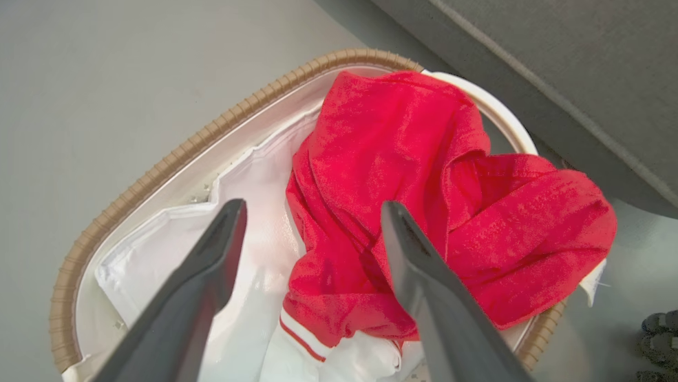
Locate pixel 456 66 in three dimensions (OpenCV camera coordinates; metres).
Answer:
(0.118, -0.125, 0.346)

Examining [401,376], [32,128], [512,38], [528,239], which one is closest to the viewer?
[528,239]

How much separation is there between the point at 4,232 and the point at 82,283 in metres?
0.245

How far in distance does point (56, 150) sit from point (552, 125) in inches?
20.65

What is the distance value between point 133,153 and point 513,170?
37.9 centimetres

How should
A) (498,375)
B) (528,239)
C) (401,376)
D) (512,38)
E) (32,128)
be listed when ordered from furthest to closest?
(32,128)
(512,38)
(401,376)
(528,239)
(498,375)

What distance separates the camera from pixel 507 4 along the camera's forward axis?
276 millimetres

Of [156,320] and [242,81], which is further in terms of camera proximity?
[242,81]

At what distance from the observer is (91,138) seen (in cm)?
36.3

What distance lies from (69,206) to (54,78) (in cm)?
17.7

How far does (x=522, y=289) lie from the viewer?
20.4 centimetres

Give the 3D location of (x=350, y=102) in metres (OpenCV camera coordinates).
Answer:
(0.008, -0.059, 0.223)

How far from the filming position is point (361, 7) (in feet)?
1.371

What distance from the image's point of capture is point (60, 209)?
0.331m

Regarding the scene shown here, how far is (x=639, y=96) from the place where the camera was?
261 millimetres

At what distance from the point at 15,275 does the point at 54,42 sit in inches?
11.90

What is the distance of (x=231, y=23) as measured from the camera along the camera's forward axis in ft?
1.261

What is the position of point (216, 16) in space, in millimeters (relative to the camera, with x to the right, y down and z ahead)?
(-147, -211, 388)

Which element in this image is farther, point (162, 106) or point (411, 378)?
point (162, 106)

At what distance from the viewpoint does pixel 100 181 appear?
13.78 inches

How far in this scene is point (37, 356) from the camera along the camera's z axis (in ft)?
0.932

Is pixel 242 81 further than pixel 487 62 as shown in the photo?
Yes

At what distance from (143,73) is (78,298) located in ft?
1.051
